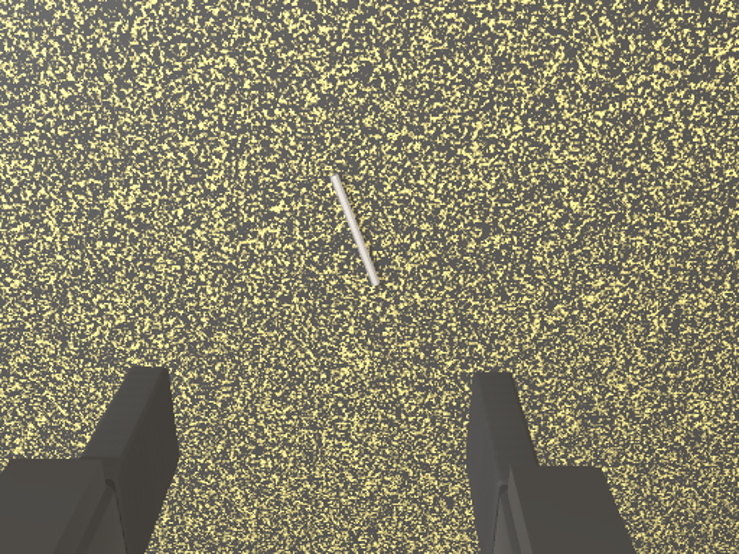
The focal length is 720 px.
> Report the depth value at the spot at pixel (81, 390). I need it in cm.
approx. 32.0 cm
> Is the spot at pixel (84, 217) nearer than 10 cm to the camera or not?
nope
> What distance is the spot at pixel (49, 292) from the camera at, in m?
approx. 0.298 m
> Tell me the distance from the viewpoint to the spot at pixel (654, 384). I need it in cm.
approx. 31.7 cm
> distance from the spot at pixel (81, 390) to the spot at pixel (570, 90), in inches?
approx. 9.5 in
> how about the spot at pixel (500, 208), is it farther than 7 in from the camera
yep
